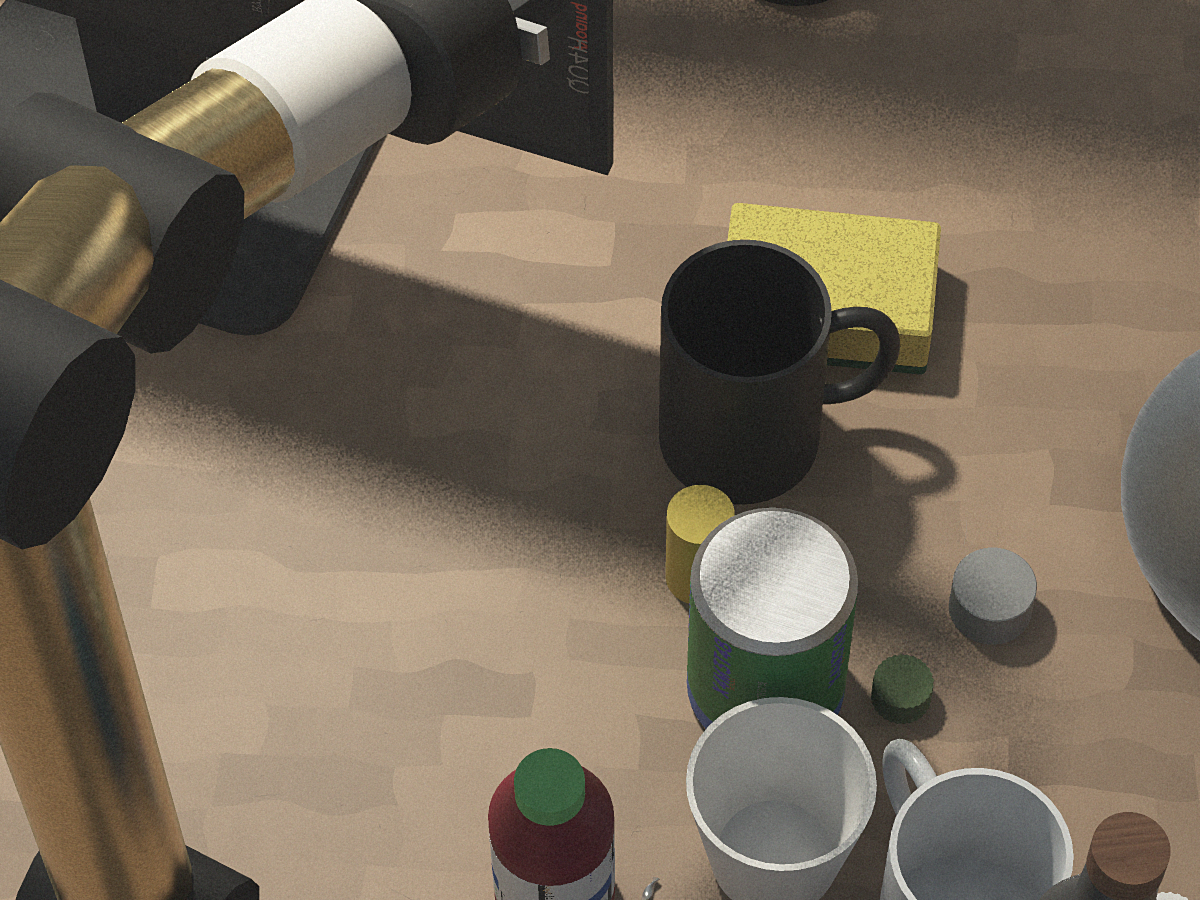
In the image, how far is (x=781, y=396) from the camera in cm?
151.7

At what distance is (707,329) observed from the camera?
159.4 cm

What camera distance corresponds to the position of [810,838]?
1502mm

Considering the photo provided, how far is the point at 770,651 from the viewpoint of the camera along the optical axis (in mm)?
1435

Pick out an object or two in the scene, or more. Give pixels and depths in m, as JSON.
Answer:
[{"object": "can", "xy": [769, 613], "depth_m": 1.441}, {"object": "cap", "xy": [902, 689], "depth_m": 1.526}]

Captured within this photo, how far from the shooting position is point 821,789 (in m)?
1.489

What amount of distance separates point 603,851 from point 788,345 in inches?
11.87

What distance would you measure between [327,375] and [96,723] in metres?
0.547

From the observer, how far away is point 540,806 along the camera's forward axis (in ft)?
4.539

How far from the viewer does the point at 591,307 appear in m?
1.655

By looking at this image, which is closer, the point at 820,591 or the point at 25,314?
the point at 25,314

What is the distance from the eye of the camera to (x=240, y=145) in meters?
1.151

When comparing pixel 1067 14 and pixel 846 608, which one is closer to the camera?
pixel 846 608

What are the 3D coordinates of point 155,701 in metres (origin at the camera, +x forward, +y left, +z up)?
(1.544, 0.208, -0.118)

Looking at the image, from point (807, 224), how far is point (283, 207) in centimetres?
26.8

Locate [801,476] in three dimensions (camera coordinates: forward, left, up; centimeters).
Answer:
(159.9, -9.8, -1.3)

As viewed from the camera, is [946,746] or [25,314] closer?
[25,314]

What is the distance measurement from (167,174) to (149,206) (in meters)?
0.015
